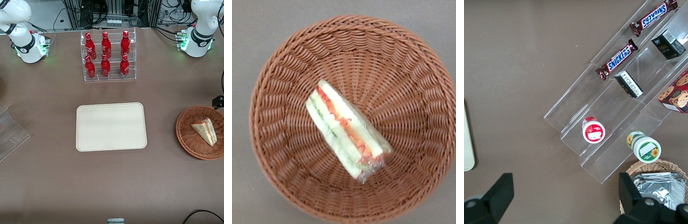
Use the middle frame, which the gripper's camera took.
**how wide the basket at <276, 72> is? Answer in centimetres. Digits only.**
29

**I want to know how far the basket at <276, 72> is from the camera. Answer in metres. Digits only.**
0.35

